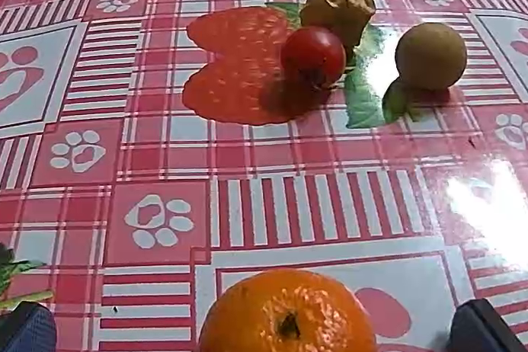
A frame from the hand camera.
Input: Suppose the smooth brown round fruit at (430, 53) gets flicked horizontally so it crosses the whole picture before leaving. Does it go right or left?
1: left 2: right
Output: 1
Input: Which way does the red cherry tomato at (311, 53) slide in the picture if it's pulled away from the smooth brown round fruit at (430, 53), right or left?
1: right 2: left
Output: 2
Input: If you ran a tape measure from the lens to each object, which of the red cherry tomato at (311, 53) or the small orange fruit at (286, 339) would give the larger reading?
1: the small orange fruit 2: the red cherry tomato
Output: 2
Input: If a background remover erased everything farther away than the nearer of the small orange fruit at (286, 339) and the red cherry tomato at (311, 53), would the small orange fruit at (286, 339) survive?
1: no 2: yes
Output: 2
